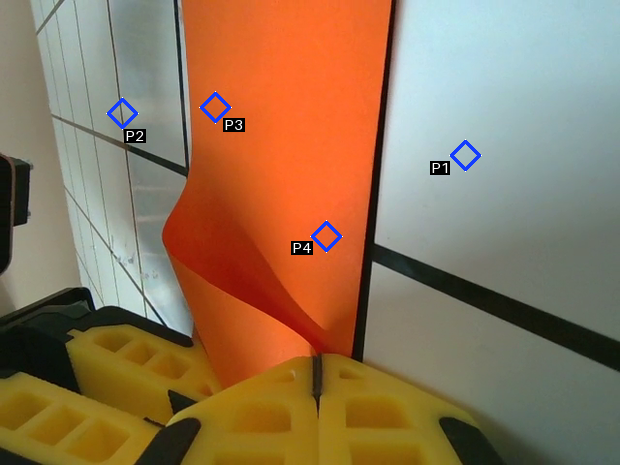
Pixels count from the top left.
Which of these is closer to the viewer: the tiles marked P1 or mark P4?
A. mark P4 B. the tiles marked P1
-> B
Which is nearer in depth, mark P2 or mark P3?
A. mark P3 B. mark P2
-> A
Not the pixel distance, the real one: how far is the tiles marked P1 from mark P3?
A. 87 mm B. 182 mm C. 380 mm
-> A
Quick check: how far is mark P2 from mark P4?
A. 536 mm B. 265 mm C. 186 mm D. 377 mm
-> C
